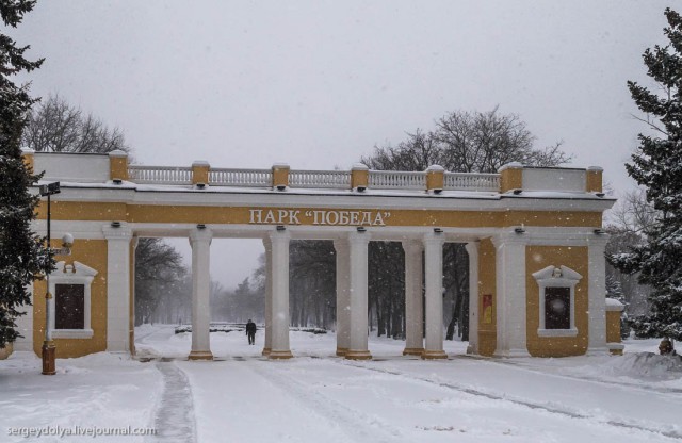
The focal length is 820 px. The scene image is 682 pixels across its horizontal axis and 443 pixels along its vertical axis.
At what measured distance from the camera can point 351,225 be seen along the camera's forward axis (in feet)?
107

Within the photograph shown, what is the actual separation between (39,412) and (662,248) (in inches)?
682

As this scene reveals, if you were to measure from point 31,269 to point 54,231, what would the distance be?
33.7ft

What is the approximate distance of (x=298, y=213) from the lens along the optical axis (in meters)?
32.3

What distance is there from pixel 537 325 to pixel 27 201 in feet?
67.3

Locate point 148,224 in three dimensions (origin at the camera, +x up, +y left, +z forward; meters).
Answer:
(-0.10, 7.32, 31.28)

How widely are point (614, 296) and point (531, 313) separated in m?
30.5

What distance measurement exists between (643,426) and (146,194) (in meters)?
22.2

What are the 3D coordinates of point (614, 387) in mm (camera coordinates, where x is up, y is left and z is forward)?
(-4087, -6741, 20266)

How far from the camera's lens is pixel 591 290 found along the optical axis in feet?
109

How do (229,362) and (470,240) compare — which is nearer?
(229,362)

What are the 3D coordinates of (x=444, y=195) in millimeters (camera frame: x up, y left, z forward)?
(1047, -4169, 32969)

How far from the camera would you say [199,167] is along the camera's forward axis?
32.0 meters

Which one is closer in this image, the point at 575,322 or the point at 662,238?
the point at 662,238

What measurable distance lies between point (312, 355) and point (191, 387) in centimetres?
1571

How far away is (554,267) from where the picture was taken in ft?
108

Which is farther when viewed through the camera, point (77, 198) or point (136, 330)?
point (136, 330)

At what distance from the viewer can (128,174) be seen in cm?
3159

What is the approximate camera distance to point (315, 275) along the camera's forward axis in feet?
201

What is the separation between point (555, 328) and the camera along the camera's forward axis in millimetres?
32875

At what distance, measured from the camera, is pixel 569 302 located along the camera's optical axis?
33094mm

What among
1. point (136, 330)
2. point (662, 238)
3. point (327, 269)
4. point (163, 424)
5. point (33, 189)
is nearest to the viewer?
point (163, 424)

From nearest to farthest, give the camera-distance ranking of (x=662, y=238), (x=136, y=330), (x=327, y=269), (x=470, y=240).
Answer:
(x=662, y=238) < (x=470, y=240) < (x=327, y=269) < (x=136, y=330)
